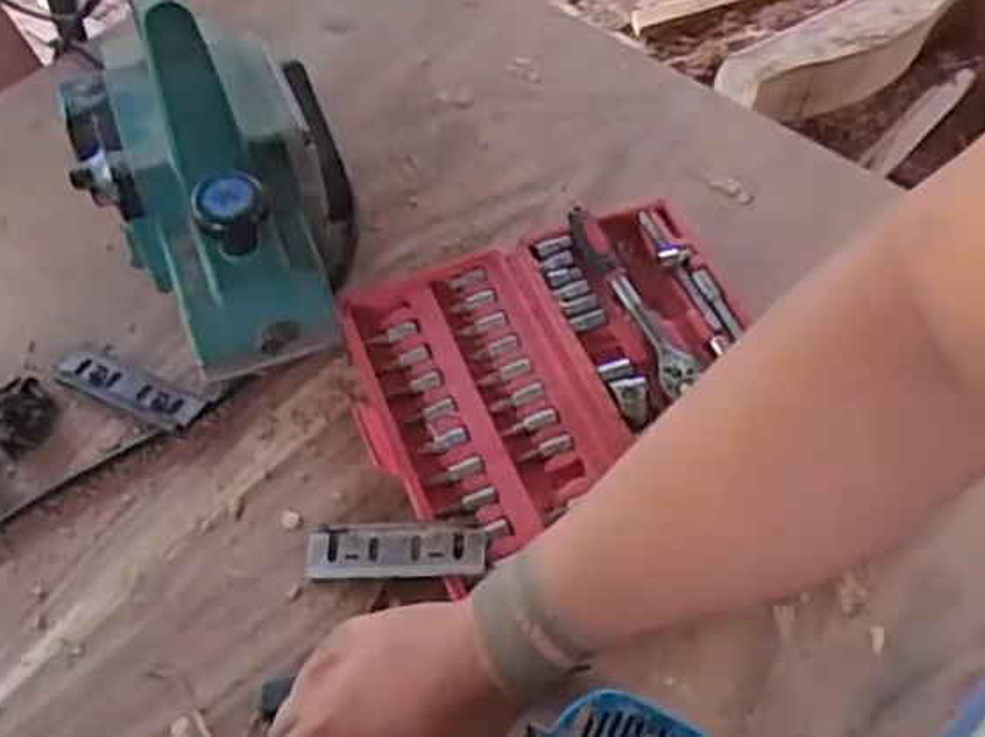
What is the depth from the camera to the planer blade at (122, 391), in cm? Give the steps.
Edges: (61, 360), (197, 418)
True size across the view ~ 9.9 cm
Size in the image = sqrt((197 - 61)**2 + (418 - 360)**2) = 148 px
Focal length ~ 990 px
Depth = focal length * true size / size in the image = 990 * 9.9 / 148 = 66.2 cm
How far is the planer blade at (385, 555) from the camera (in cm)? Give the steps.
Edges: (306, 554), (487, 550)
True size across the view ~ 10.8 cm
Size in the image = sqrt((487 - 306)**2 + (554 - 550)**2) = 181 px
Depth = focal length * true size / size in the image = 990 * 10.8 / 181 = 59.1 cm
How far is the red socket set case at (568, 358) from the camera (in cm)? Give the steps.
Edges: (375, 464), (695, 246)
True size across the view ~ 26.0 cm
Size in the image = sqrt((695 - 375)**2 + (464 - 246)**2) = 387 px
Depth = focal length * true size / size in the image = 990 * 26.0 / 387 = 66.5 cm
